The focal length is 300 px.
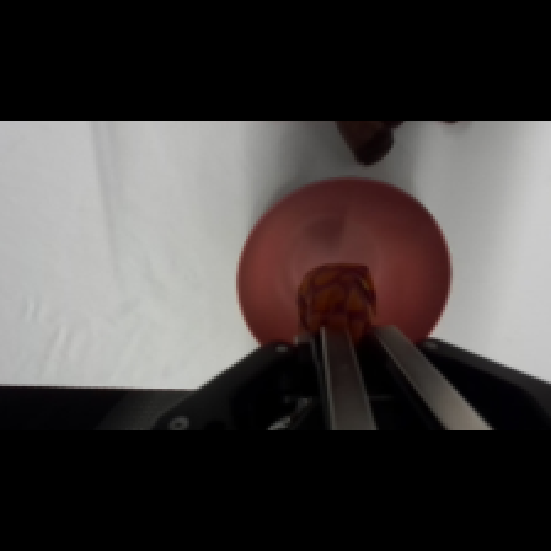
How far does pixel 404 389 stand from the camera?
0.086 metres

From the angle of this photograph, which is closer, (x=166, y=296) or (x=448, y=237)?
(x=448, y=237)

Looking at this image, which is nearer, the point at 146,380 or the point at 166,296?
the point at 166,296

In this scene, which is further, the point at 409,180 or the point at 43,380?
the point at 43,380

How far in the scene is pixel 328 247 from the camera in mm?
286

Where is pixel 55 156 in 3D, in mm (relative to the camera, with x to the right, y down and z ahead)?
(-208, -116, 280)

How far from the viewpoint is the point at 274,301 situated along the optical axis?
0.291 metres

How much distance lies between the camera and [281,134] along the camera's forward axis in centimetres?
26.5

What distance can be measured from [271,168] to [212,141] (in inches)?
2.29

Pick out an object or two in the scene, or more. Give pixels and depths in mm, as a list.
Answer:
- red ball (335, 296): 126 mm

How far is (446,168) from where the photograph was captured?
0.266 m

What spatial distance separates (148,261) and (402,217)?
24.6 centimetres

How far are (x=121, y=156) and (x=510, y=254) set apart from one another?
38.0 cm

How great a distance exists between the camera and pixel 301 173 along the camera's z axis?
274 millimetres

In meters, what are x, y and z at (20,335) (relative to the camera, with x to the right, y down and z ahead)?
(-0.293, 0.065, 0.341)

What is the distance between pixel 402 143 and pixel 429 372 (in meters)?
0.237

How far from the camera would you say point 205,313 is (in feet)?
1.054

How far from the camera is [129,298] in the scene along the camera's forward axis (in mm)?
320
